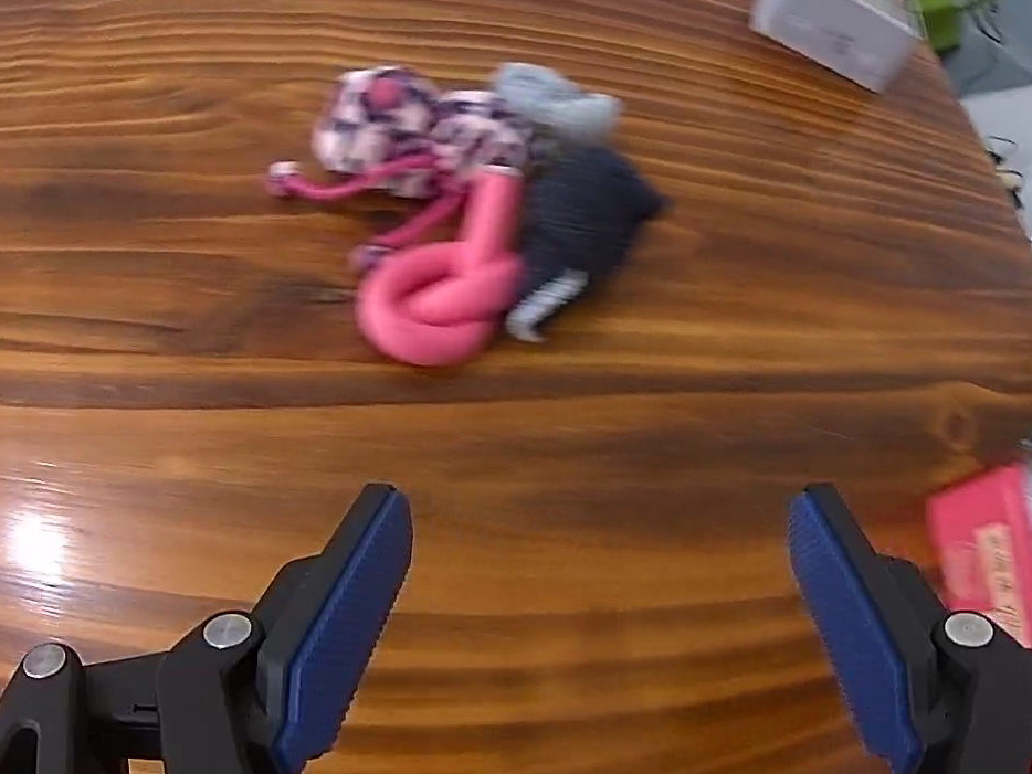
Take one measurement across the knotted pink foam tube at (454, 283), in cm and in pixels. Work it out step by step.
True size ≈ 6.9 cm
Opposite edges: (381, 352), (516, 226)
Apparent size = √((516 − 381)² + (352 − 226)²) = 185 px
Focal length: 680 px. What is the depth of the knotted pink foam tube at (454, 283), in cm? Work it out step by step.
Distance = focal length × true size ÷ apparent size = 680 × 6.9 ÷ 185 = 25.4 cm
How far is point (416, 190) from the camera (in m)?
0.27
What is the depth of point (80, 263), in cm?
22.0
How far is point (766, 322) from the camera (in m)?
0.31
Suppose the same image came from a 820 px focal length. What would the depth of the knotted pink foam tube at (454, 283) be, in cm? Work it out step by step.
Distance = focal length × true size ÷ apparent size = 820 × 6.9 ÷ 185 = 30.6 cm
